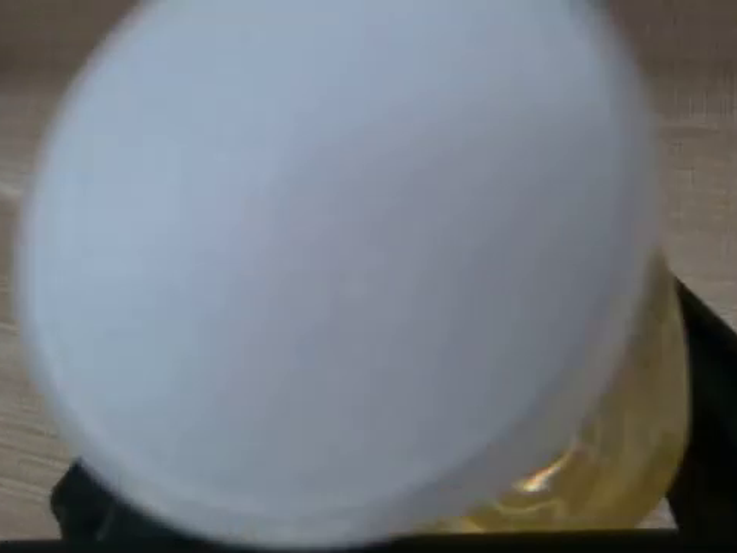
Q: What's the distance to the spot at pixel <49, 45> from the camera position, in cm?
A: 27.3 centimetres, roughly.
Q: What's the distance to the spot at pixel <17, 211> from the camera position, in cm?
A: 24.4 centimetres, roughly.
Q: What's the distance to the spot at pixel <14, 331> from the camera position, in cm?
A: 22.3 centimetres, roughly.
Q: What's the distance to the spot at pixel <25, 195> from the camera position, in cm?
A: 24.8 centimetres, roughly.
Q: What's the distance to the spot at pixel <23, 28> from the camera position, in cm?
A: 28.2 centimetres, roughly.
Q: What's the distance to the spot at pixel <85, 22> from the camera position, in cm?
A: 27.2 centimetres, roughly.
